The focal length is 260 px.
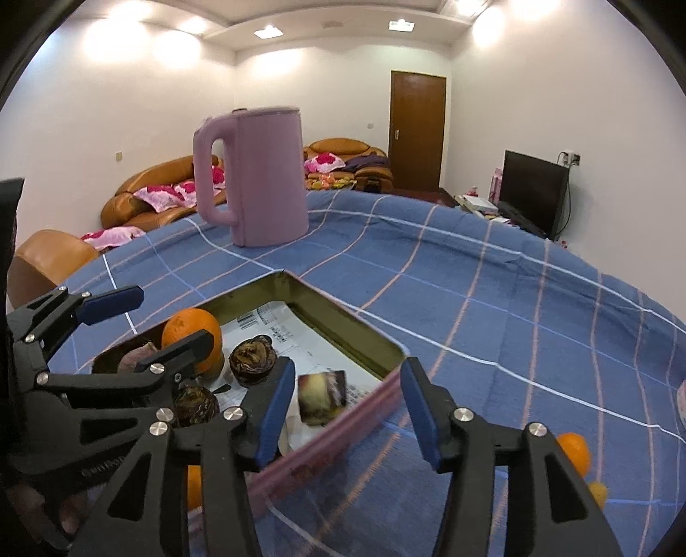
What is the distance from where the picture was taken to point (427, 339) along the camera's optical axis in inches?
8.87

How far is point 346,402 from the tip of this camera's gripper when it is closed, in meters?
0.030

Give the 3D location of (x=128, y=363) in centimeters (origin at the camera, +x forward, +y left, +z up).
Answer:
(12.9, 14.8, -4.7)

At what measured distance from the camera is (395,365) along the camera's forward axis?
171 mm

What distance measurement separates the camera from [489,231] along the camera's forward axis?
0.311m

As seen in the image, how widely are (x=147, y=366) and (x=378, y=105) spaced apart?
4.391 metres

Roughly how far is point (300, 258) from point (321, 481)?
27.7 cm

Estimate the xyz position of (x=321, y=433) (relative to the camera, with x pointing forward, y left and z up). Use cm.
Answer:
(11.0, 1.1, -6.5)

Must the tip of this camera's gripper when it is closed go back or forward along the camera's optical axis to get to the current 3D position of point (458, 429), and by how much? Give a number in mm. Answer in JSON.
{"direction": "back", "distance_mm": 61}

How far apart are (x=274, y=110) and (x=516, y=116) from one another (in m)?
2.294

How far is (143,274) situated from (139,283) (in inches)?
0.86

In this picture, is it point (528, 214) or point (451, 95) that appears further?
point (451, 95)

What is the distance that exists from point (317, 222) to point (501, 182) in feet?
6.227

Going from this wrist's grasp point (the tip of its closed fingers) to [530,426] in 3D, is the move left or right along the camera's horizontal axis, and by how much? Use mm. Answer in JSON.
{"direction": "right", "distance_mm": 58}

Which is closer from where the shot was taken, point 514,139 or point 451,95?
point 514,139

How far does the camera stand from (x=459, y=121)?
2847mm

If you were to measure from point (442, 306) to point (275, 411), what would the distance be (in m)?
0.223

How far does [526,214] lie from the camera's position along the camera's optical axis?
1367 mm

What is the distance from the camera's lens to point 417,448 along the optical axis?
0.143 meters

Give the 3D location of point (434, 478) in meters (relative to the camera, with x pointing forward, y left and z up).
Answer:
(0.123, -0.053, -0.111)

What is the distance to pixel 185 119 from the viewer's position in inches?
93.44

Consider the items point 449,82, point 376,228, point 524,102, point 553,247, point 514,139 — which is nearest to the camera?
point 553,247

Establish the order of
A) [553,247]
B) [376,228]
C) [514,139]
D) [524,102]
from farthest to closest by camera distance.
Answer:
[514,139]
[524,102]
[376,228]
[553,247]

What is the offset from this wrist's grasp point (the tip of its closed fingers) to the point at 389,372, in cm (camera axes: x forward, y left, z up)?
(5.3, -3.0, -1.9)

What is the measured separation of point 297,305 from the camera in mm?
251

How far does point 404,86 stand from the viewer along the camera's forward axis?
3049mm

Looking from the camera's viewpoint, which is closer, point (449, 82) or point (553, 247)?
point (553, 247)
